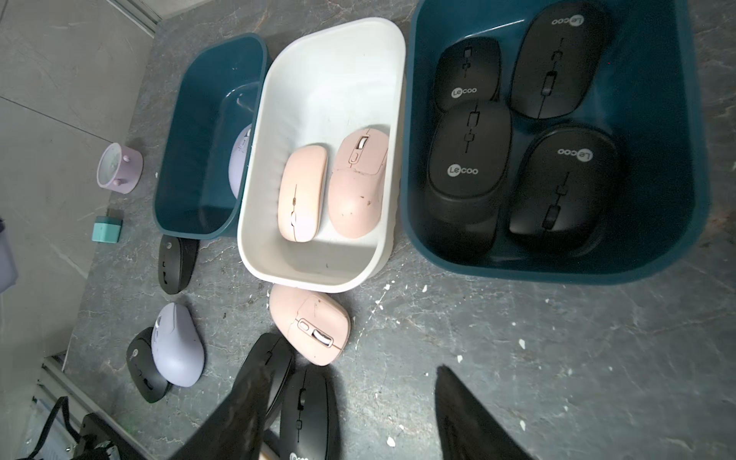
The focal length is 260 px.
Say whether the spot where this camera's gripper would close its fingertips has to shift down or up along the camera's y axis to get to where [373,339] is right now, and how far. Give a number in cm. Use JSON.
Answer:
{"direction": "down", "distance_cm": 5.2}

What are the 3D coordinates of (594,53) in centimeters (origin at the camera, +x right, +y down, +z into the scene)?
(18.5, -12.7, 19.8)

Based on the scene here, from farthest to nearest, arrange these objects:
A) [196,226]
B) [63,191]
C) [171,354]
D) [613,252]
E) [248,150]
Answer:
1. [63,191]
2. [196,226]
3. [171,354]
4. [248,150]
5. [613,252]

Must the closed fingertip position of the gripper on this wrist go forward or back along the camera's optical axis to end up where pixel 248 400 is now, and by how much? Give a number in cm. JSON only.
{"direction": "back", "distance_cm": 1.8}

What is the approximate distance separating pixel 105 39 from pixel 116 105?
0.401ft

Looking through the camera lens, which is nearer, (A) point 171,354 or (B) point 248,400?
(B) point 248,400

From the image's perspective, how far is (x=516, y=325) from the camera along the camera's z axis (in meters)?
0.214

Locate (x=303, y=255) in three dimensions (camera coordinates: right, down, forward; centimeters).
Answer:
(-6.0, 2.8, 30.4)

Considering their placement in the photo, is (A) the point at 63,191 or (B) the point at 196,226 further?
(A) the point at 63,191

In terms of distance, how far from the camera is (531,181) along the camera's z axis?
0.658 feet

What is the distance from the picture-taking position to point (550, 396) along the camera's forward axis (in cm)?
19.8

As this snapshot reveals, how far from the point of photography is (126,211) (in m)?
0.490

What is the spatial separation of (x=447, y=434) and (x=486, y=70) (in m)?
0.255

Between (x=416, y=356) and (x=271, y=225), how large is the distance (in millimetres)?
201

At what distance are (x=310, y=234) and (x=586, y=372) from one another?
259 millimetres

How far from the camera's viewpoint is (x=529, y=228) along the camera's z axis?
20.1cm

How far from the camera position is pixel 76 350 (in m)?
0.485

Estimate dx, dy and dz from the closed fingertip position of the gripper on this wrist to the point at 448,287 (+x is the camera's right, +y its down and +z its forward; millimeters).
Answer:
(87, -1, 144)

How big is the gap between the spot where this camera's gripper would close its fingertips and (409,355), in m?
0.168

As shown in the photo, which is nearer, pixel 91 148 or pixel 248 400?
pixel 248 400

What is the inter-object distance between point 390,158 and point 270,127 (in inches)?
6.29

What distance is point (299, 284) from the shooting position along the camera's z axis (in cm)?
22.9

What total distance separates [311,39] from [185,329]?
37.0cm

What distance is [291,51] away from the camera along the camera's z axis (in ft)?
0.907

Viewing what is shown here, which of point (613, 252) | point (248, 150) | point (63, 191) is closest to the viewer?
point (613, 252)

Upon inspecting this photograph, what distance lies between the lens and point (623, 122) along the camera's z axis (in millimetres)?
192

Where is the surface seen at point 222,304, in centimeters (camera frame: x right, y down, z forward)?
(-17.8, 9.5, 34.9)
